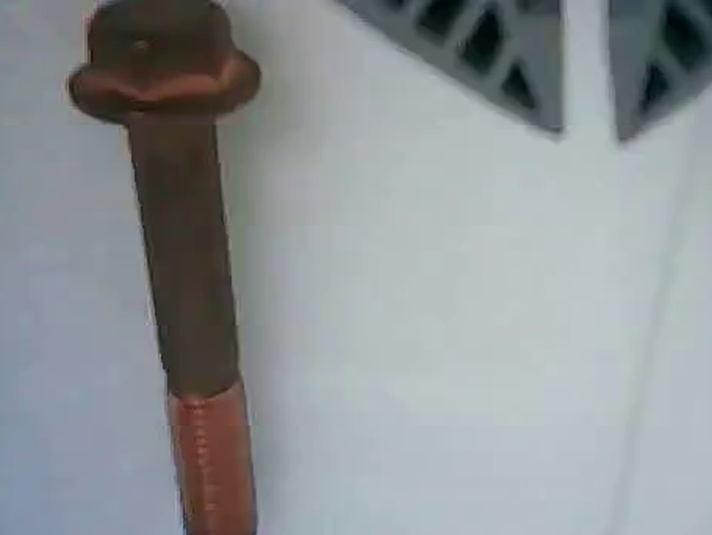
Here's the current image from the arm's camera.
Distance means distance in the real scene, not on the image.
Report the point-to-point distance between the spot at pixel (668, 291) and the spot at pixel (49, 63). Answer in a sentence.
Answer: It's about 18.4cm.
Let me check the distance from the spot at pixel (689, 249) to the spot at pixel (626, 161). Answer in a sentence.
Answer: I'd say 3.2cm.
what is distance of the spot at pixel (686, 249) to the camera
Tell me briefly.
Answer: Maybe 19.5cm.
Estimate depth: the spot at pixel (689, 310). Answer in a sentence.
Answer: I'd say 20.3cm.
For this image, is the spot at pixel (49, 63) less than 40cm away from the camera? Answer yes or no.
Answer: yes
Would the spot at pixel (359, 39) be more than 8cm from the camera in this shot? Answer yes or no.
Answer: yes
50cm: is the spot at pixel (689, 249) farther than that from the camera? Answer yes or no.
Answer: no
